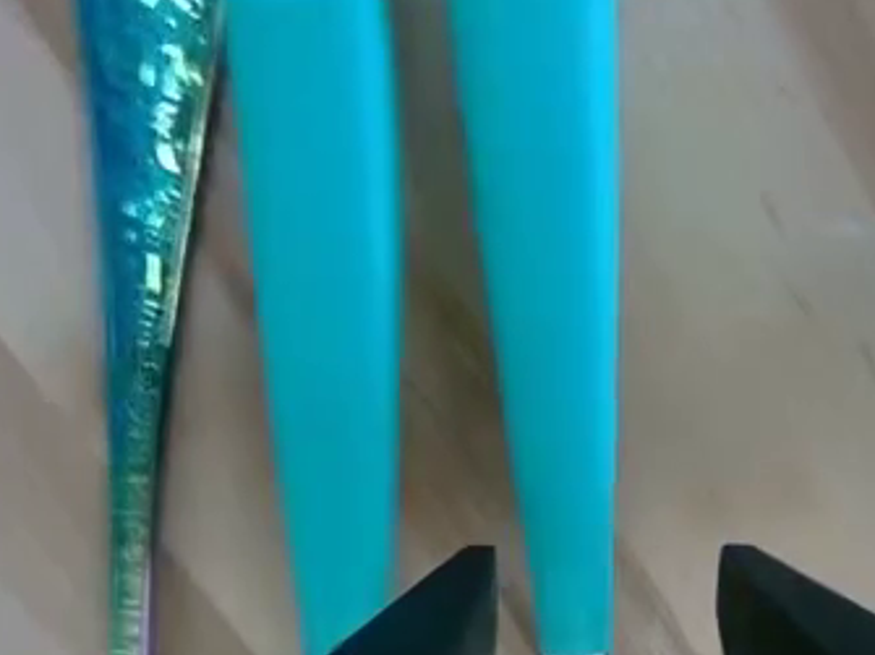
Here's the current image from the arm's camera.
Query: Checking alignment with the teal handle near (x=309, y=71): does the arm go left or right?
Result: left
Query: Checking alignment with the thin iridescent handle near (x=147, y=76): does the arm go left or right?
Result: left
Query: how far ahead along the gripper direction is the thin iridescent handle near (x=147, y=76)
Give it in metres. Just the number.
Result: 0.021
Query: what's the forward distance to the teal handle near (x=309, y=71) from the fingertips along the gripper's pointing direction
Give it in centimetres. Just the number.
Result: 1.0
